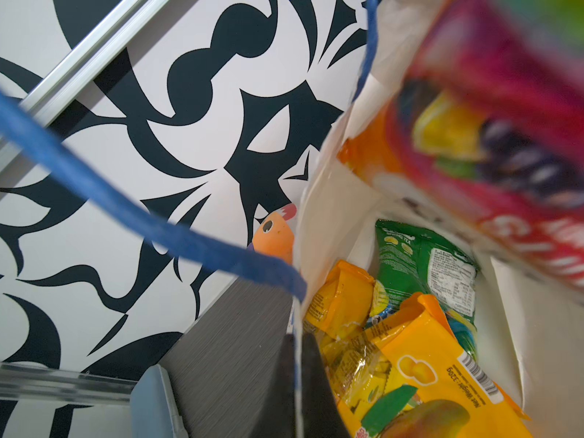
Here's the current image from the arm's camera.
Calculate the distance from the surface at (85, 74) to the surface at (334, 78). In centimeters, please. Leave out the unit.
42.3

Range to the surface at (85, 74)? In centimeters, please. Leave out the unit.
30.5

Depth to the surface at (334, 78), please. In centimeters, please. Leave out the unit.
51.4

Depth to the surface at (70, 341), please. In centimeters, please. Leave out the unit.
46.7

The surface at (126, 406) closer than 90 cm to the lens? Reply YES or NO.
YES

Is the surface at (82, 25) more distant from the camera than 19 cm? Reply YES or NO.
YES

